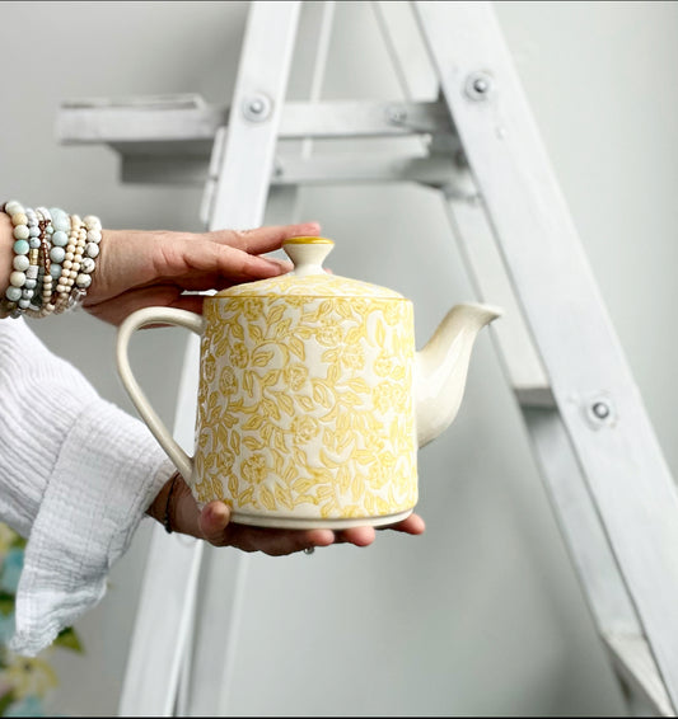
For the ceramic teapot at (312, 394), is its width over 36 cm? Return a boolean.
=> False
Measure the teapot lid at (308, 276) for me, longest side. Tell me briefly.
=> Judging from the image, the teapot lid at (308, 276) is about 10.9 cm long.
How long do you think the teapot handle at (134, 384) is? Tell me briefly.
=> The object referred to as the teapot handle at (134, 384) is roughly 10.8 cm long.
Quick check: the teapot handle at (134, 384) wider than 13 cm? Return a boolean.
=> False
